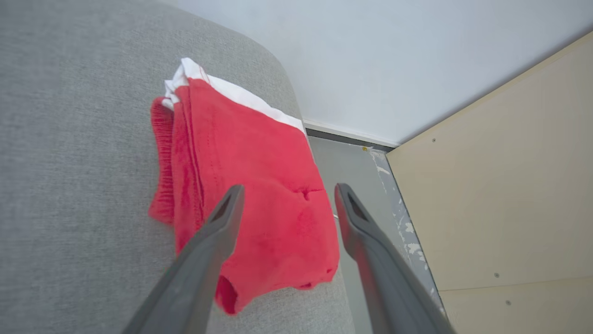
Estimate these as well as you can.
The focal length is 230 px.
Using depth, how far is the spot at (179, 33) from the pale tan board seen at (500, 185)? ~73.9 cm
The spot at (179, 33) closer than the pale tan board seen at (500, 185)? yes
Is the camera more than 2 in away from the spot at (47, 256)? yes
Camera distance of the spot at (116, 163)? ~14.9 cm
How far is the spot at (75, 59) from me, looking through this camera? ~16.0 cm
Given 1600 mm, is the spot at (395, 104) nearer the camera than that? yes
